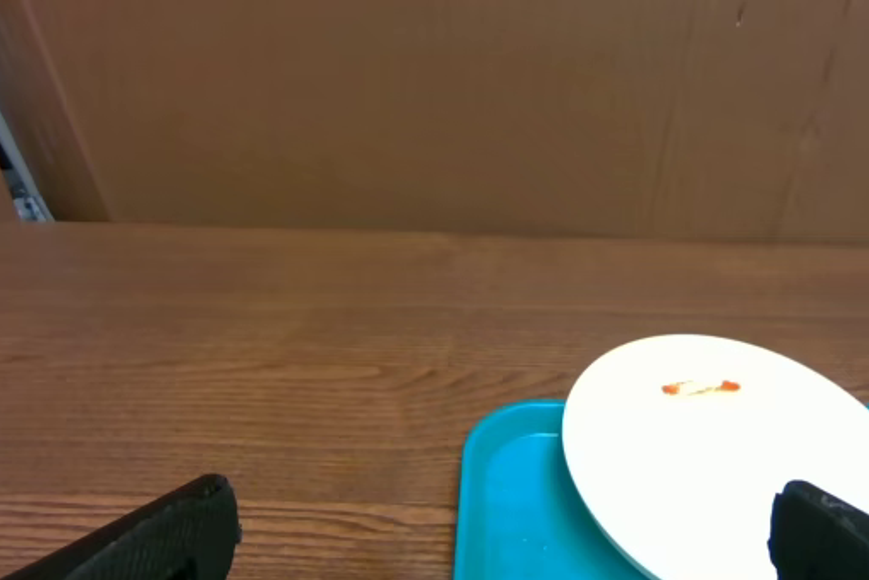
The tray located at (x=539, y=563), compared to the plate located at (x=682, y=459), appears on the left side in the image.
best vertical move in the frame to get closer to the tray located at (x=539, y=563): down
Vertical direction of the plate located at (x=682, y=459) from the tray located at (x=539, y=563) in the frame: up
